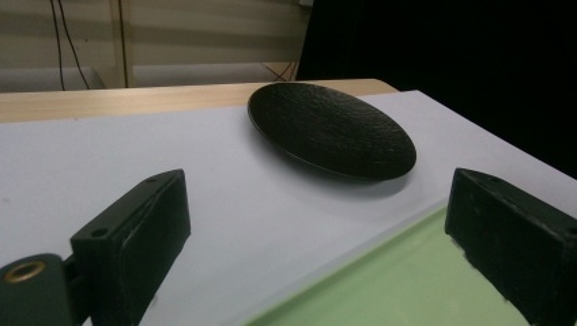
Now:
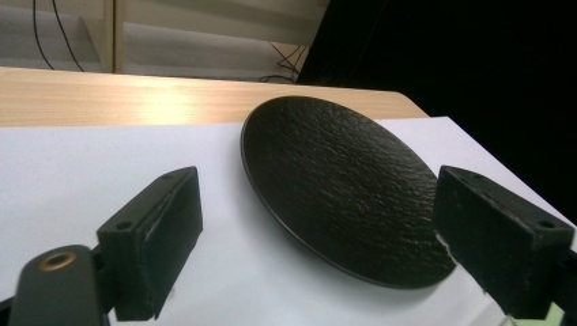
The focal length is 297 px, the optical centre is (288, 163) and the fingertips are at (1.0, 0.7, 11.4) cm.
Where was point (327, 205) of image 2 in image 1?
[313, 145]
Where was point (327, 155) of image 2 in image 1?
[312, 118]
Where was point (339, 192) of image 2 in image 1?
[322, 138]
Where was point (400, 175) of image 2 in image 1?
[370, 127]
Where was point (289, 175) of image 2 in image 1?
[284, 129]
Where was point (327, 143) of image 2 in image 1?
[311, 111]
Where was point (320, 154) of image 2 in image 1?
[306, 118]
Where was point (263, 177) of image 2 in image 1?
[267, 129]
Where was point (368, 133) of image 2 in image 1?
[343, 103]
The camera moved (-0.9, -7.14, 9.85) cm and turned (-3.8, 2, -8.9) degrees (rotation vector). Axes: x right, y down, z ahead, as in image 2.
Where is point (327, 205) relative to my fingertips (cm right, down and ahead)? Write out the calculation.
Match in image 1: (313, 145)
Lens distortion: small
With the camera's turn undone = (313, 145) rotated by (3.8, -2, 8.9) degrees = (307, 129)
Shift in y = 129 - 205 = -76 px
Pixels from centre = 129 - 163 = -34 px
Depth = (focal length × move down - pixels from centre × move ahead) / shift = (297 × (-7.14) - (-34) × 9.85) / (-76) = (-2120.58 - (-334.9)) / (-76) = -1785.68 / (-76) = 23.5 cm
Right of the camera = (x - centre x) × depth / focal length = (327 - 288) × 23.5 / 297 = 3.1 cm
Down from the camera = (y - centre y) × depth / focal length = (205 - 163) × 23.5 / 297 = 3.3 cm
From the fingertips = (right, down, depth) - fingertips = (3.1, 3.3, 23.5) - (1.0, 0.7, 11.4) = (2.1, 2.6, 12.1) cm
Between the fingers? no
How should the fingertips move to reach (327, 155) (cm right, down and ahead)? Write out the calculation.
Match in image 1: (312, 118)
Lens distortion: small
With the camera's turn undone = (312, 118) rotated by (3.8, -2, 8.9) degrees = (310, 101)
Shift in y = 101 - 155 = -54 px
Pixels from centre = 101 - 163 = -62 px
Depth = (focal length × move down - pixels from centre × move ahead) / shift = (297 × (-7.14) - (-62) × 9.85) / (-54) = (-2120.58 - (-610.7)) / (-54) = -1509.88 / (-54) = 28.0 cm
Right of the camera = (x - centre x) × depth / focal length = (327 - 288) × 28.0 / 297 = 3.7 cm
Down from the camera = (y - centre y) × depth / focal length = (155 - 163) × 28.0 / 297 = -0.8 cm
From the fingertips = (right, down, depth) - fingertips = (3.7, -0.8, 28.0) - (1.0, 0.7, 11.4) = (2.7, -1.5, 16.6) cm
Between the fingers? no
